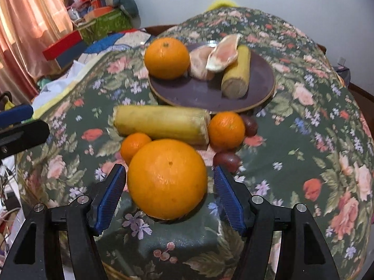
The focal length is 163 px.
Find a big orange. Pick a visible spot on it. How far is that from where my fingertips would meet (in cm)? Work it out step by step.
Where the fingertips would meet: pixel (170, 172), depth ≈ 12.9 cm
Big orange: pixel (167, 179), depth ≈ 10.1 cm
Ahead = object depth − fingertip depth = 10.1 − 12.9 = -2.8 cm
Right of the fingertips ≈ -0.2 cm
Down from the fingertips ≈ -0.3 cm
Distance = √(ahead² + right² + down²) = √((-2.8)² + (-0.2)² + (-0.3)²) = 2.8 cm
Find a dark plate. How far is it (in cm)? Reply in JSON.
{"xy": [261, 87], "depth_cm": 19.2}
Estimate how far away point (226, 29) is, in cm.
40.2
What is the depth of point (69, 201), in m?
0.138
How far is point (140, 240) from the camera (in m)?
0.107
